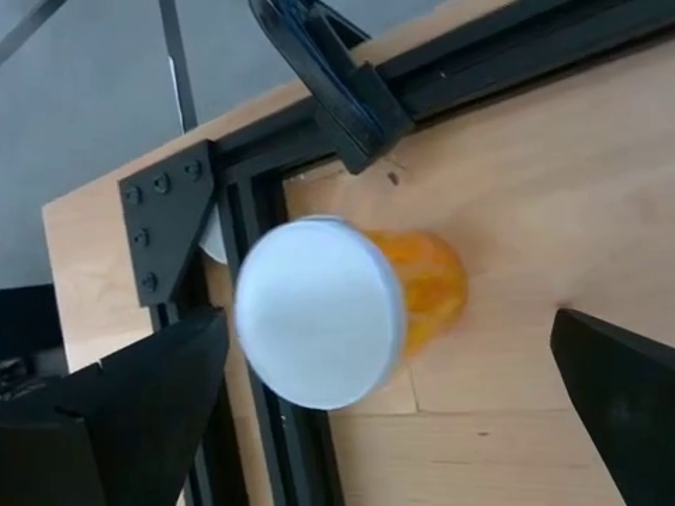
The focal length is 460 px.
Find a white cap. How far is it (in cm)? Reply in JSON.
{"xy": [319, 304], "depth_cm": 10.8}
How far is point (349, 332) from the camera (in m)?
0.10
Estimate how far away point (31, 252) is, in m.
2.02
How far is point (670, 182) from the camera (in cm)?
12.5
